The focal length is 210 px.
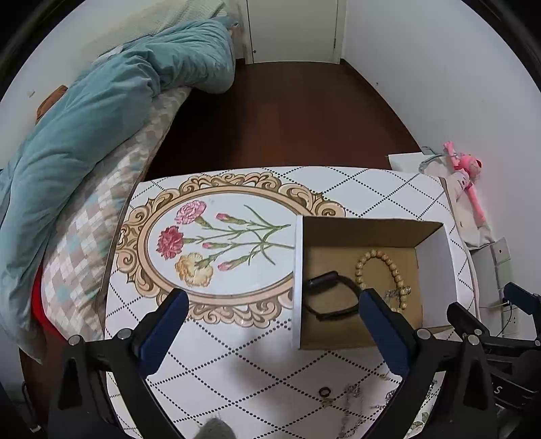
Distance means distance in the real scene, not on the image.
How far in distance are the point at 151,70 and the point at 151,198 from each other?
360 millimetres

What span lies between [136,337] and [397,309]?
25.5 centimetres

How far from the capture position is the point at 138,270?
24.2 cm

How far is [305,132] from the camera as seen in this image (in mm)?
976

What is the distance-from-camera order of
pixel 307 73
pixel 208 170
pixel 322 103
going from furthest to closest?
pixel 307 73
pixel 322 103
pixel 208 170

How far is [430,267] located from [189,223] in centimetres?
32.0

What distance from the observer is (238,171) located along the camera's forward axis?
30.5 cm

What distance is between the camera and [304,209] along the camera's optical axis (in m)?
0.273

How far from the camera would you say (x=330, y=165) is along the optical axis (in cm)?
87.4

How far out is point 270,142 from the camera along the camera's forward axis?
948 mm

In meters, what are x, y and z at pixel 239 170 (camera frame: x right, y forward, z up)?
(-0.050, 0.307, 0.091)

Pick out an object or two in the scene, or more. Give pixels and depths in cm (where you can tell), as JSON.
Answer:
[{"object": "flower medallion", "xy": [216, 236], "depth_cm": 26.1}, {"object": "open cardboard box", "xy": [298, 280], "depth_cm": 16.3}, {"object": "small dark ring", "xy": [324, 391]}, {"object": "black wristband", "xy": [329, 297], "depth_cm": 21.9}, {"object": "teal duvet", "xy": [101, 101]}, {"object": "wooden bead bracelet", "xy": [381, 263]}]

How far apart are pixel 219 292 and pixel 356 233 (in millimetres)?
168

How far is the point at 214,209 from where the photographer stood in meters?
0.279

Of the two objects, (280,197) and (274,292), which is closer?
(274,292)

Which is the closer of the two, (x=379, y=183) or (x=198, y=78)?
(x=379, y=183)

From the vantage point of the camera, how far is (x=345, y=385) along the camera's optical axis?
0.174 meters

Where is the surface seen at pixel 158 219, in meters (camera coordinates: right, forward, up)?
(-0.168, 0.276, 0.014)
